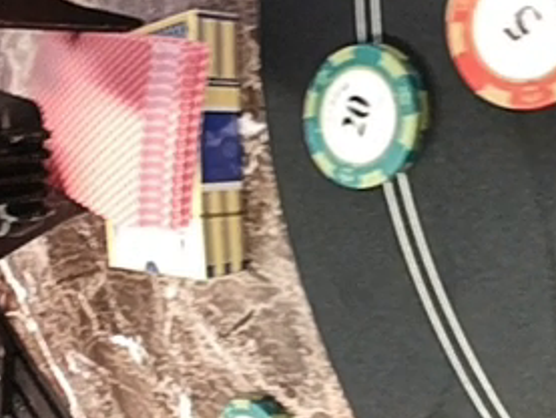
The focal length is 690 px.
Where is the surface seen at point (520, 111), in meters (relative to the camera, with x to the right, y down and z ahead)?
(0.059, -0.024, 0.158)

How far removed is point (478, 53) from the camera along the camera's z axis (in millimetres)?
155

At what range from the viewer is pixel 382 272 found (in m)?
0.195

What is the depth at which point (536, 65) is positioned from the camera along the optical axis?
0.144 metres

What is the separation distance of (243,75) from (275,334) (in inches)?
3.52

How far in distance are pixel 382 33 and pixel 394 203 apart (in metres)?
0.048

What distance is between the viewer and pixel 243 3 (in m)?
0.234

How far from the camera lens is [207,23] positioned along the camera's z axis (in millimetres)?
226

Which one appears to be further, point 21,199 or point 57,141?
point 57,141

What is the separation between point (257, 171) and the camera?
9.21 inches

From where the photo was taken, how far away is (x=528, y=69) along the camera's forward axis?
146mm

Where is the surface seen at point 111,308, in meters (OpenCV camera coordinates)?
(-0.080, 0.047, 0.321)

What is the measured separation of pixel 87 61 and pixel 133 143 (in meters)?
0.044

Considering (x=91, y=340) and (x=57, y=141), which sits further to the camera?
(x=91, y=340)

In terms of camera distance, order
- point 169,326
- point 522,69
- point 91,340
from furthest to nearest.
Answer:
point 91,340
point 169,326
point 522,69

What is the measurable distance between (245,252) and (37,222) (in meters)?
0.089

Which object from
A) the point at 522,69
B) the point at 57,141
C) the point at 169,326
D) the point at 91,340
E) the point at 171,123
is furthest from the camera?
the point at 91,340

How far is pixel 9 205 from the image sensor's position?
164mm

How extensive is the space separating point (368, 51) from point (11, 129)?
96 mm

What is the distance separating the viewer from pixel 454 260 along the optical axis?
17.7 centimetres

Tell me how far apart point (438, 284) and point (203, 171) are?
3.54 inches

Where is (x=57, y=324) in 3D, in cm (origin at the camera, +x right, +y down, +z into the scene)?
(-12.5, 6.4, 37.2)
